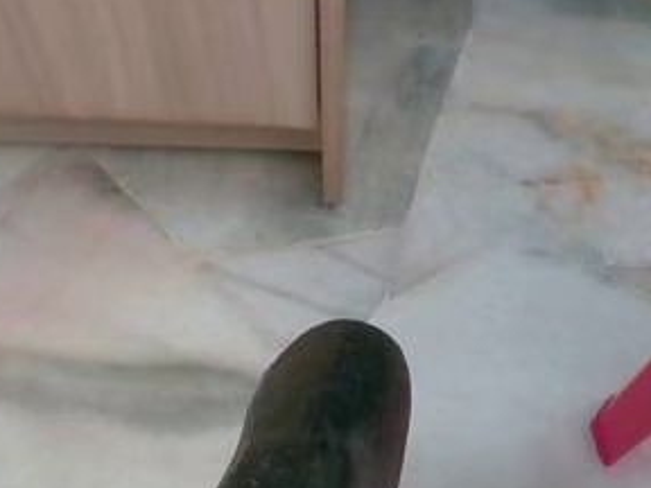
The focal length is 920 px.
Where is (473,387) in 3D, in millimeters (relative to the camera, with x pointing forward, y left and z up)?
(680, -111, -107)

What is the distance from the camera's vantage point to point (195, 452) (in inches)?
25.77

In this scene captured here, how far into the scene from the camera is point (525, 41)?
909 millimetres

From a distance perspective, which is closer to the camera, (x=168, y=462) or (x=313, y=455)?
(x=313, y=455)

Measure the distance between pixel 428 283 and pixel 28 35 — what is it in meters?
0.328

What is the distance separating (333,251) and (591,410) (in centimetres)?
24.2

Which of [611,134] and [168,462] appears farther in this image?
[611,134]

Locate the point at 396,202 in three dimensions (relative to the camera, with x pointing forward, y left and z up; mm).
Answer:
(789, -62, 35)

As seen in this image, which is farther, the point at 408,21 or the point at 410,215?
the point at 408,21

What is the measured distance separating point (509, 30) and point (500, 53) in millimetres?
33

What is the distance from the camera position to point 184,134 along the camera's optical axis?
744 millimetres

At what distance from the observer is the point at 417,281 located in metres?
0.740

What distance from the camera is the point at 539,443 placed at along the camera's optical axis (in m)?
0.650

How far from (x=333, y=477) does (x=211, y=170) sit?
2.457 feet

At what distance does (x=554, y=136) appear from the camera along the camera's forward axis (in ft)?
2.745

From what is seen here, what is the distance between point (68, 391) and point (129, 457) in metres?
0.070

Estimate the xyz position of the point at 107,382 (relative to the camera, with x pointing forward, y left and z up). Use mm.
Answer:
(691, 154, -101)

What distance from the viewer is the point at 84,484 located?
64.4cm

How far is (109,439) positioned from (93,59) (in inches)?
10.22

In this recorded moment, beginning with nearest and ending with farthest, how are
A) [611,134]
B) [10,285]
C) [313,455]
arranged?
[313,455], [10,285], [611,134]

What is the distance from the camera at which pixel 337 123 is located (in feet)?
2.334

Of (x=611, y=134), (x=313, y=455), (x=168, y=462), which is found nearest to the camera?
(x=313, y=455)

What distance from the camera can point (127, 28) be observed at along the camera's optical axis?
65.1cm
